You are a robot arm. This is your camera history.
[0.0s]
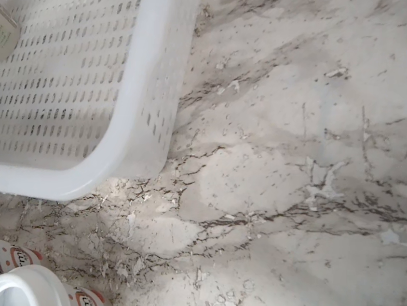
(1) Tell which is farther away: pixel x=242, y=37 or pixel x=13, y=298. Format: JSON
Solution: {"answer": "pixel x=242, y=37"}
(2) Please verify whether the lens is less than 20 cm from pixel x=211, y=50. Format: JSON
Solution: {"answer": false}
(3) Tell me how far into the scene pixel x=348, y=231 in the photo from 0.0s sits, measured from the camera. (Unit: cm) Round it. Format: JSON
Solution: {"answer_cm": 19}
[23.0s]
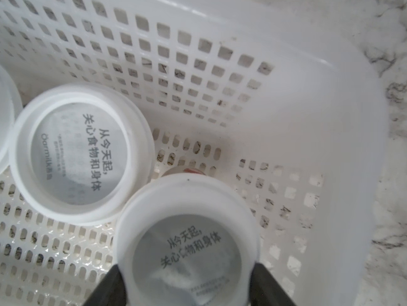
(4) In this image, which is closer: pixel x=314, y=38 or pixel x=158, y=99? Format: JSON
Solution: {"answer": "pixel x=314, y=38"}
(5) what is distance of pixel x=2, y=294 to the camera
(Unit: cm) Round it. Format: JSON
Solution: {"answer_cm": 16}
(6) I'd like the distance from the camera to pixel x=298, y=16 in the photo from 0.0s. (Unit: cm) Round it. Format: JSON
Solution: {"answer_cm": 25}
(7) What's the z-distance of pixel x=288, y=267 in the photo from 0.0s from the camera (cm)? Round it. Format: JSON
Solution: {"answer_cm": 19}
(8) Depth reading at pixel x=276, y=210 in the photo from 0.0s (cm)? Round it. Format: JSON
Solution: {"answer_cm": 21}
